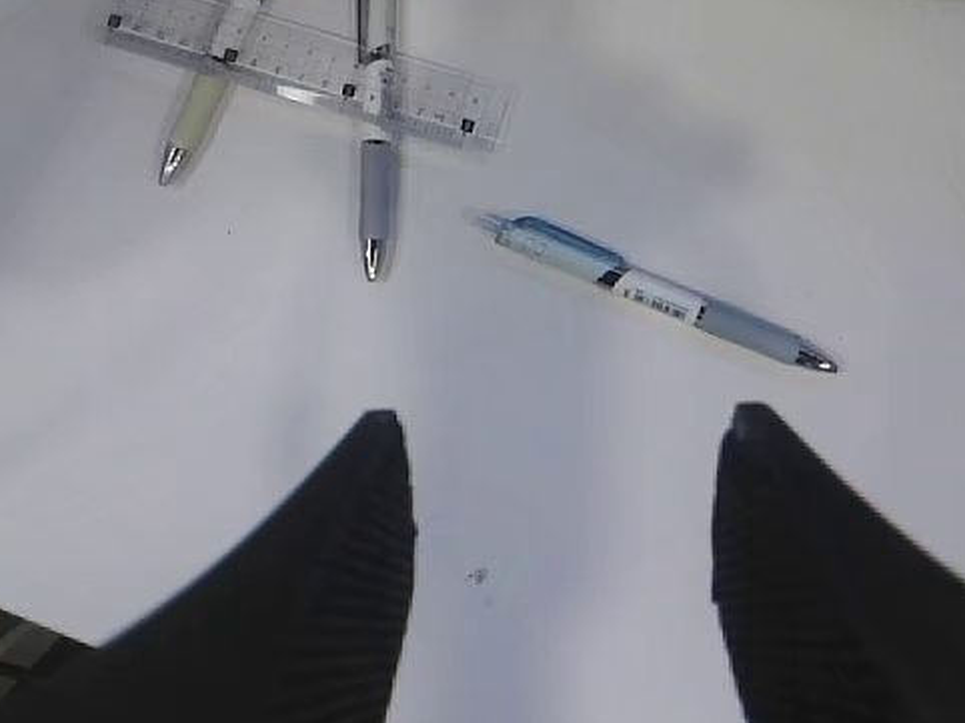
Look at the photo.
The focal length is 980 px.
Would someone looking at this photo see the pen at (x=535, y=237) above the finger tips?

Yes.

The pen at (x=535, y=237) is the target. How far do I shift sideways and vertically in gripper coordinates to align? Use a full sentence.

It's 0.3 centimetres to the left and 8.6 centimetres down in the gripper's frame.

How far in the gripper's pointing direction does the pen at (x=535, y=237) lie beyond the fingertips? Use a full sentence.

The along-axis distance from the fingertips to the pen at (x=535, y=237) works out to 24.4 centimetres.

